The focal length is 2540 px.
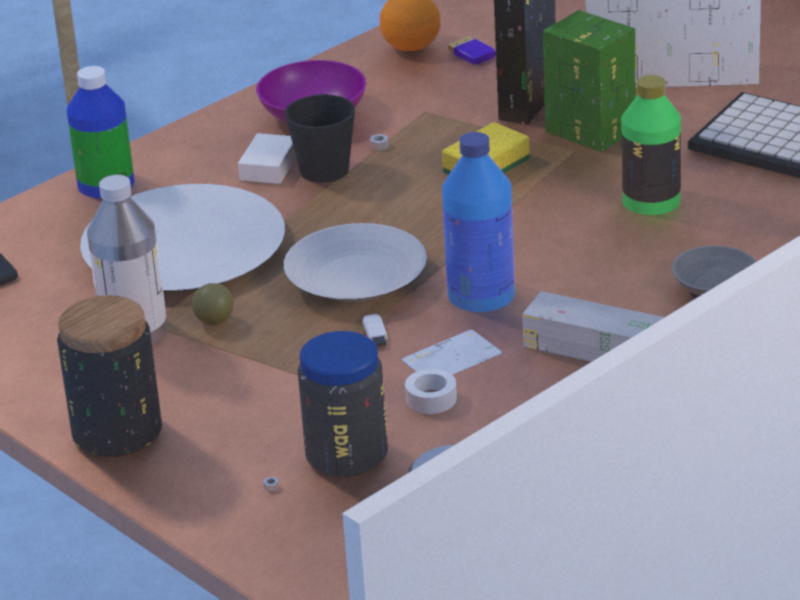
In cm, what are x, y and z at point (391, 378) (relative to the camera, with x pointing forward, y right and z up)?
(249.9, -0.8, -7.7)

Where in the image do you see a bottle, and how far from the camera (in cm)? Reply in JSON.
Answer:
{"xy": [478, 229], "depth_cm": 253.8}

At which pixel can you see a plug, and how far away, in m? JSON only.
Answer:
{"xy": [472, 50], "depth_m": 3.059}

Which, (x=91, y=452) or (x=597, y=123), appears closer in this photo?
(x=91, y=452)

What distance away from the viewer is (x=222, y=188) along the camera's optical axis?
2802 millimetres

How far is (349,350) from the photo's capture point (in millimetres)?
2331

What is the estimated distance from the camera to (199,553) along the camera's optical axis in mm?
2281

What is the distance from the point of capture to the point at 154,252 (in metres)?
2.53

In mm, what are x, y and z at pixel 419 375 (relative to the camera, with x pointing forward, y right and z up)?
(2466, 19, -73)

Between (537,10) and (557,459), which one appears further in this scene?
(537,10)

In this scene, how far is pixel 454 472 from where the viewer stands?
6.816 ft

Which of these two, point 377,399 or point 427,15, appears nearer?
point 377,399

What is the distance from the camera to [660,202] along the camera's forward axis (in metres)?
2.73

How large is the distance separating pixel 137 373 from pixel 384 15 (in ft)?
2.74

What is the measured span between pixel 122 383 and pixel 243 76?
2.16 m

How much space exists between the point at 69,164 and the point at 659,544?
6.938ft

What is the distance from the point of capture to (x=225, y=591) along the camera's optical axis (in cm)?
225.3

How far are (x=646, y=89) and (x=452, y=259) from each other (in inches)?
11.45

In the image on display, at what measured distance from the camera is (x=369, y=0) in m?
4.71
